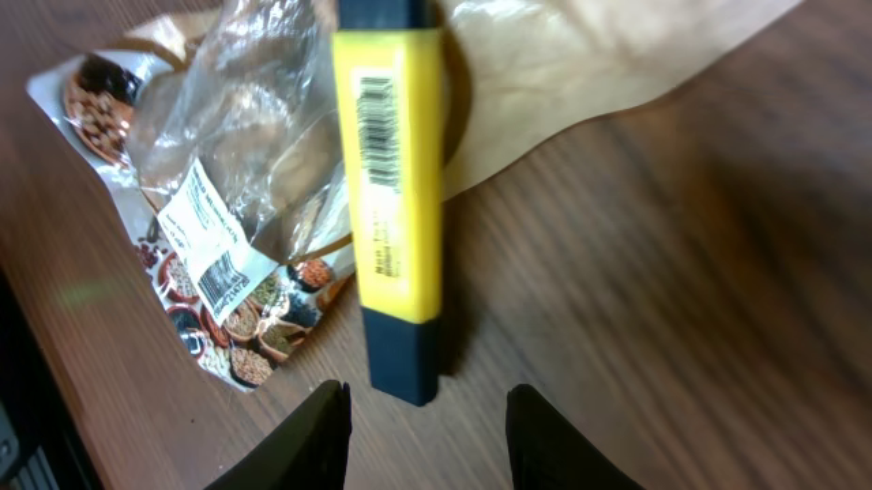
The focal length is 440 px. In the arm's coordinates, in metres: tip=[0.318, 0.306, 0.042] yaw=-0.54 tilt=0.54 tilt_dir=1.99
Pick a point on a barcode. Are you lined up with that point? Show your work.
Barcode: pixel (376, 110)
Spot straight below the gripper: (501, 336)
Error right in the image: about -0.022 m
Error up in the image: about 0.065 m
Image right, in the arm's axes = (cos(yaw), sin(yaw)) = (cos(-0.54), sin(-0.54)) = (0.858, -0.514)
Image up, in the arm's axes = (-sin(yaw), cos(yaw)) = (0.514, 0.858)
Move = error right * image right + error up * image up = -0.022 * (0.858, -0.514) + 0.065 * (0.514, 0.858) = (0.015, 0.067) m
New position = tip + move = (0.318, 0.306) + (0.015, 0.067) = (0.333, 0.373) m
Distance to move = sqrt(0.015^2 + 0.067^2) = 0.069 m
Lined up (within 0.02 m)? 0.069 >= 0.02, so no
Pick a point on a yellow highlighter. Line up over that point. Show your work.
Yellow highlighter: pixel (386, 40)
Spot straight below the gripper: (501, 336)
Error right in the image: about -0.016 m
Error up in the image: about 0.080 m
Image right, in the arm's axes = (cos(yaw), sin(yaw)) = (cos(-0.54), sin(-0.54)) = (0.858, -0.514)
Image up, in the arm's axes = (-sin(yaw), cos(yaw)) = (0.514, 0.858)
Move = error right * image right + error up * image up = -0.016 * (0.858, -0.514) + 0.080 * (0.514, 0.858) = (0.027, 0.077) m
New position = tip + move = (0.318, 0.306) + (0.027, 0.077) = (0.345, 0.383) m
Distance to move = sqrt(0.027^2 + 0.077^2) = 0.082 m
Lined up to begin with (within 0.02 m)? 0.082 >= 0.02, so no
